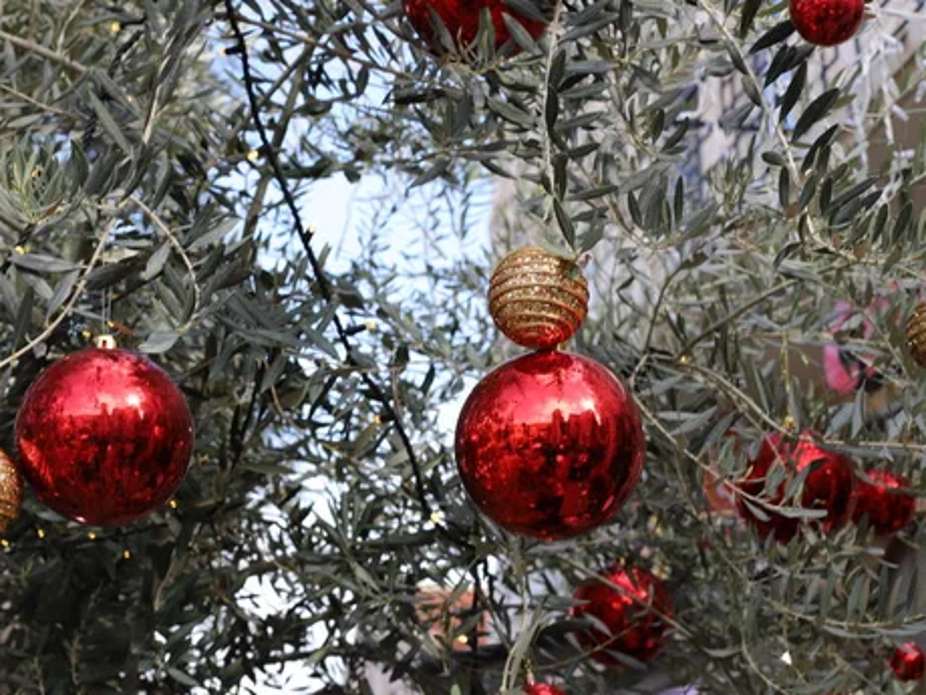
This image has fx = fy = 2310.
Q1. I'm curious how wide the large red ornament ball at <550, 446> is.
A1. Approx. 15 cm

Q2. I'm curious how wide the gold ribbed bauble at <538, 299> is.
A2. Approx. 8 cm

Q3. Measure the straight-line distance from the gold ribbed bauble at <538, 299> to the large red ornament ball at <550, 446>.
A3. Approx. 11 cm

